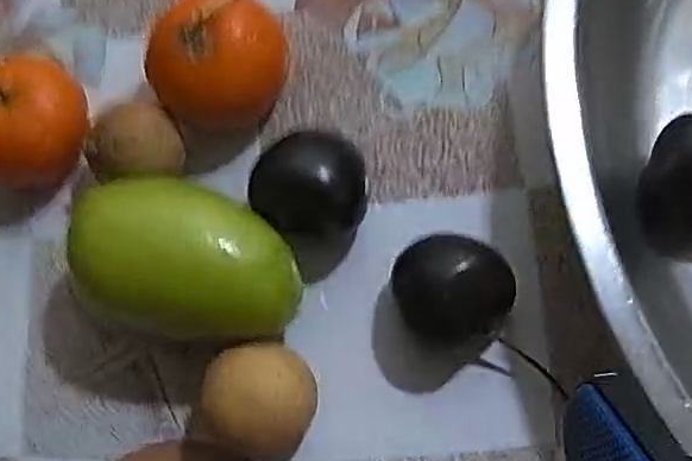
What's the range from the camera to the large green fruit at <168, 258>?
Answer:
15.3 centimetres
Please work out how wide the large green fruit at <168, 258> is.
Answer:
3.5 centimetres
